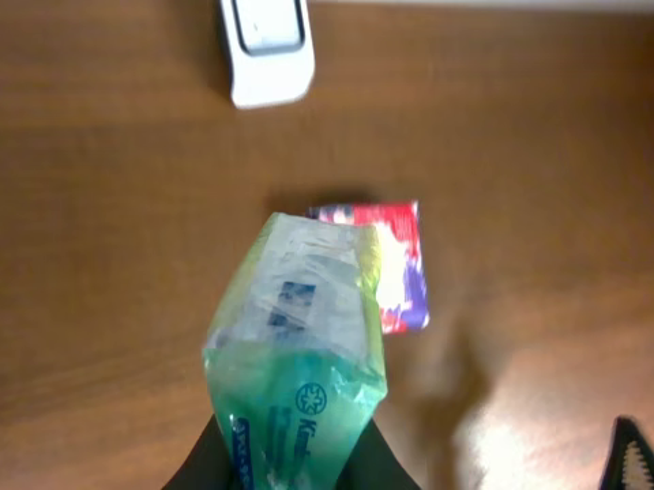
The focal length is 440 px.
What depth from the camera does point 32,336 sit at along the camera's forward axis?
39.0 centimetres

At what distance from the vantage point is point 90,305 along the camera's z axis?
0.41 m

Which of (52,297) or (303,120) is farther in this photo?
(303,120)

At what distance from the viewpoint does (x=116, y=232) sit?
43.2 centimetres

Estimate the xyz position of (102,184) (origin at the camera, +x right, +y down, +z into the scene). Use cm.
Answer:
(-22.9, -6.2, 43.5)

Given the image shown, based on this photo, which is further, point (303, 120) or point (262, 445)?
point (303, 120)

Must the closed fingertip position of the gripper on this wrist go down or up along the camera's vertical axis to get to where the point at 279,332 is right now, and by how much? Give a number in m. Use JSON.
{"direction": "up", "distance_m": 0.020}

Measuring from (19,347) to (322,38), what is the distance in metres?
0.48

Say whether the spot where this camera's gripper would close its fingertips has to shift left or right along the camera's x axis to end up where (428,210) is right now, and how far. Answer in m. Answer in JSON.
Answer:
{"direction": "right", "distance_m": 0.135}

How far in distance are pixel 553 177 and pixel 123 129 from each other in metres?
0.58

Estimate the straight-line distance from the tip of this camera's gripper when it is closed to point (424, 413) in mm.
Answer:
473

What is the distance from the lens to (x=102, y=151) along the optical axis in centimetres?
44.0

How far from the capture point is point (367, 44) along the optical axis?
0.58 meters

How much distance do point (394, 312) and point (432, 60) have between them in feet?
1.19

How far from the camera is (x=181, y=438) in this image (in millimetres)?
424

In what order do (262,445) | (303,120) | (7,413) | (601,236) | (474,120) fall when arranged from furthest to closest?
1. (601,236)
2. (474,120)
3. (303,120)
4. (7,413)
5. (262,445)

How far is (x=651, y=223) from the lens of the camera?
0.71m

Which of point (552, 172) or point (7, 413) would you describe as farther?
point (552, 172)

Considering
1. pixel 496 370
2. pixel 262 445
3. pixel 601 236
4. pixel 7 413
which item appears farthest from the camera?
pixel 601 236

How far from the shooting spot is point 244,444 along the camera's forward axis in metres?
0.07

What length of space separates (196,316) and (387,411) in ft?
0.79

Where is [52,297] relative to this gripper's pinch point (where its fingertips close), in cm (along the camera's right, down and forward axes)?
(-25.4, 1.6, 30.7)

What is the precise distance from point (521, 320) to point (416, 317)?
199 millimetres

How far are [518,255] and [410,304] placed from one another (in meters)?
0.22

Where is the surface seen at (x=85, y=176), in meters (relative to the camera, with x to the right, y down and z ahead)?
(-0.245, -0.070, 0.430)

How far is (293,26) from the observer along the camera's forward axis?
1.512 ft

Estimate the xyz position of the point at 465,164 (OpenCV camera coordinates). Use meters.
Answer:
(0.183, -0.108, 0.604)
